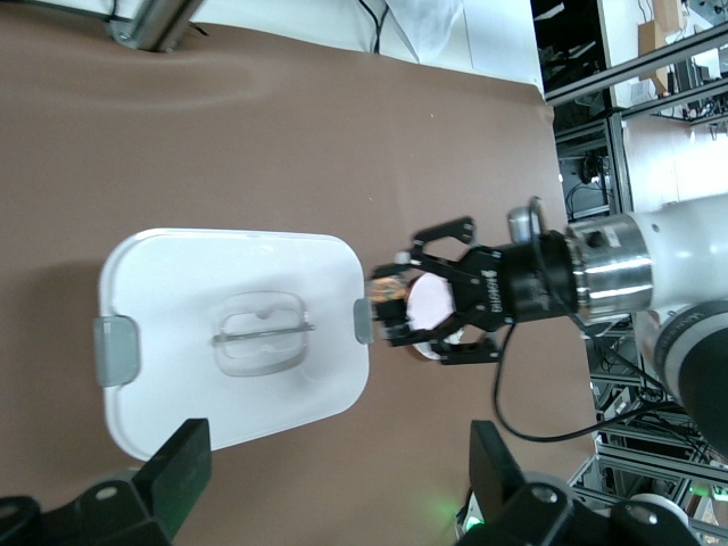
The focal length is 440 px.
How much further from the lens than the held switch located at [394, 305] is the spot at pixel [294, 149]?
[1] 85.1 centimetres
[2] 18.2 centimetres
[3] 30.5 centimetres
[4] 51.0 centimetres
[3] 30.5 centimetres

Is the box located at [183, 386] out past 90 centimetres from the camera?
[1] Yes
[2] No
[2] No

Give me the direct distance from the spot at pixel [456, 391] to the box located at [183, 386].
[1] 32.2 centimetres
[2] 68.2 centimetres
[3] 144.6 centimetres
[2] 68.2 centimetres

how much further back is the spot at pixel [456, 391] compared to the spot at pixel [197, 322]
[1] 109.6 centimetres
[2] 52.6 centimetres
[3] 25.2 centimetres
[2] 52.6 centimetres

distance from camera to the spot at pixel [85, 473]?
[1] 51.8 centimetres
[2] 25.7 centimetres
[1] 51.8 centimetres

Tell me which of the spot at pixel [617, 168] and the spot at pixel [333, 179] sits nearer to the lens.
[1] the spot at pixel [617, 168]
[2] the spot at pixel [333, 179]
[2] the spot at pixel [333, 179]

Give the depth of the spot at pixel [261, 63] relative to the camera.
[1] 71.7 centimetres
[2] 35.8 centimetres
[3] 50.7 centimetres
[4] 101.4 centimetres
[1] 71.7 centimetres

